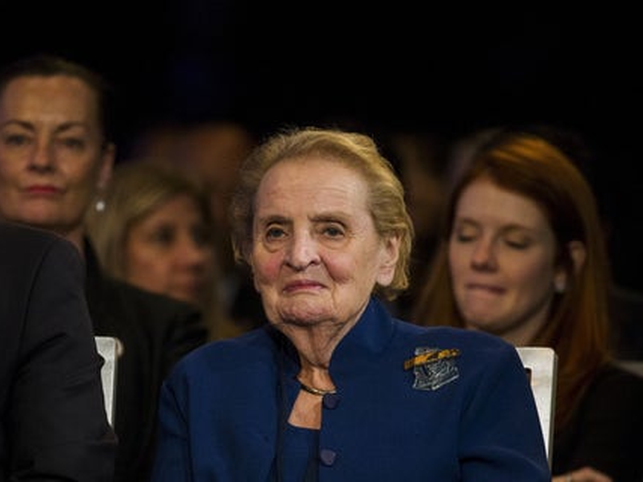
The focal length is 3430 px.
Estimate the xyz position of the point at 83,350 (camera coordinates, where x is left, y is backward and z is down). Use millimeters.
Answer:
(500, -7207, 229)

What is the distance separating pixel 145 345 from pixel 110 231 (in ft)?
8.16

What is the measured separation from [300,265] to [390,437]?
1.38ft

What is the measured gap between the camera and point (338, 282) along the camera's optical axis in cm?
737

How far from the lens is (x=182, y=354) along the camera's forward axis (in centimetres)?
964

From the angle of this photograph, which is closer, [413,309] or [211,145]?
[413,309]

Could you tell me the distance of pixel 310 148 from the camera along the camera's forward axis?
7.58 meters

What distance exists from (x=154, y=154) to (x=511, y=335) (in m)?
7.42

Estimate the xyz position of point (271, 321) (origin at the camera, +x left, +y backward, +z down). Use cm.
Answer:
(11, -745, 17)

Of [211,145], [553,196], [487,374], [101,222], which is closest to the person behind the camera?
[487,374]

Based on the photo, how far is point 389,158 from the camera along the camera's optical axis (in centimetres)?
879

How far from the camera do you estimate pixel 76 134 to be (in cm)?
1027

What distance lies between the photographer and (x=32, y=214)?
9.94 metres

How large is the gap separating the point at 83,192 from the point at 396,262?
2.65m

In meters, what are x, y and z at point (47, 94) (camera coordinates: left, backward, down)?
(0.82, -10.30, -0.44)

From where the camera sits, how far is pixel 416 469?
707cm

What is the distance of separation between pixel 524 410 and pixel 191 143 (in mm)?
9535

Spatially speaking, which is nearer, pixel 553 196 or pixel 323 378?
pixel 323 378

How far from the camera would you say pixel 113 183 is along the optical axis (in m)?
12.3

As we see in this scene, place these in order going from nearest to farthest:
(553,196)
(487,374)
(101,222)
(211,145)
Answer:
(487,374) → (553,196) → (101,222) → (211,145)

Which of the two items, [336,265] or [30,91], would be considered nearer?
[336,265]

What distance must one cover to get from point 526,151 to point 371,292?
216 cm

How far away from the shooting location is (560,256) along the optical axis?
958 cm
